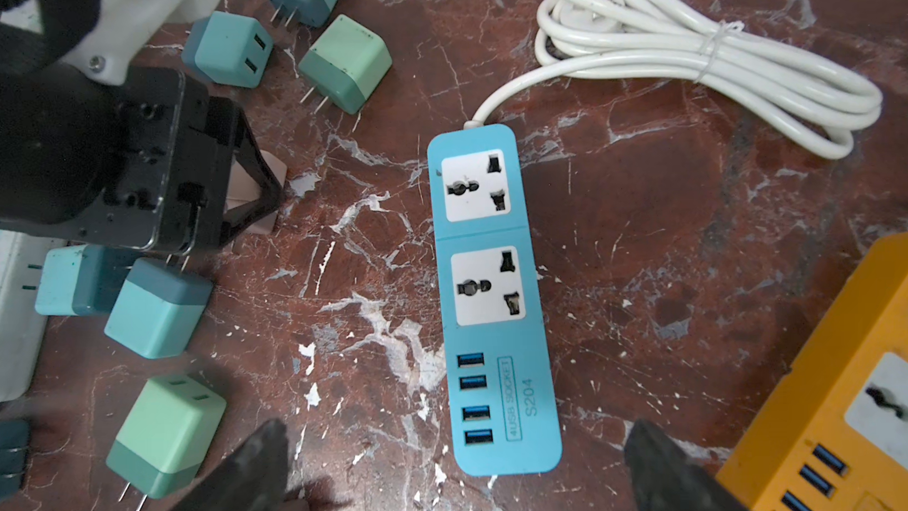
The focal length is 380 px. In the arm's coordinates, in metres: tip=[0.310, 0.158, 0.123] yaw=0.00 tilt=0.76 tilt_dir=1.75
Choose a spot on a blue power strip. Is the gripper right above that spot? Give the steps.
Blue power strip: at (502, 397)
Where the gripper would land: (486, 392)
Error right in the picture ≈ 0.008 m
Error up in the picture ≈ -0.001 m
Picture right, in the arm's axes = (cos(yaw), sin(yaw)) = (cos(0.00), sin(0.00)) = (1.000, 0.000)
Picture up, in the arm's axes = (-sin(yaw), cos(yaw)) = (0.000, 1.000)
Move = error right × picture right + error up × picture up = 0.008 × (1.000, 0.000) + (-0.001) × (0.000, 1.000) = (0.008, -0.001) m
Target = tip + move = (0.310, 0.158) + (0.008, -0.001) = (0.318, 0.157) m
Length of the move = √(0.008² + (-0.001)²) = 0.008 m
Lined up (within 0.02 m)? 0.008 < 0.02, so yes
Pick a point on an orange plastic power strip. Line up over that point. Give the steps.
Orange plastic power strip: at (872, 432)
Where the gripper would land: (486, 392)
Error right in the picture ≈ 0.155 m
Error up in the picture ≈ -0.009 m
Picture right, in the arm's axes = (cos(yaw), sin(yaw)) = (cos(0.00), sin(0.00)) = (1.000, 0.000)
Picture up, in the arm's axes = (-sin(yaw), cos(yaw)) = (0.000, 1.000)
Move = error right × picture right + error up × picture up = 0.155 × (1.000, 0.000) + (-0.009) × (0.000, 1.000) = (0.155, -0.009) m
Target = tip + move = (0.310, 0.158) + (0.155, -0.009) = (0.465, 0.149) m
Length of the move = √(0.155² + (-0.009)²) = 0.155 m
Lined up before moving (within 0.02 m)? 0.155 ≥ 0.02, so no
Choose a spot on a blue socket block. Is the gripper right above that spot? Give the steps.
Blue socket block: at (161, 302)
Where the gripper would land: (486, 392)
Error right in the picture ≈ -0.188 m
Error up in the picture ≈ 0.041 m
Picture right, in the arm's axes = (cos(yaw), sin(yaw)) = (cos(0.00), sin(0.00)) = (1.000, 0.000)
Picture up, in the arm's axes = (-sin(yaw), cos(yaw)) = (0.000, 1.000)
Move = error right × picture right + error up × picture up = -0.188 × (1.000, 0.000) + 0.041 × (0.000, 1.000) = (-0.188, 0.041) m
Target = tip + move = (0.310, 0.158) + (-0.188, 0.041) = (0.122, 0.199) m
Length of the move = √((-0.188)² + 0.041²) = 0.192 m
Lined up (within 0.02 m)? 0.192 ≥ 0.02, so no
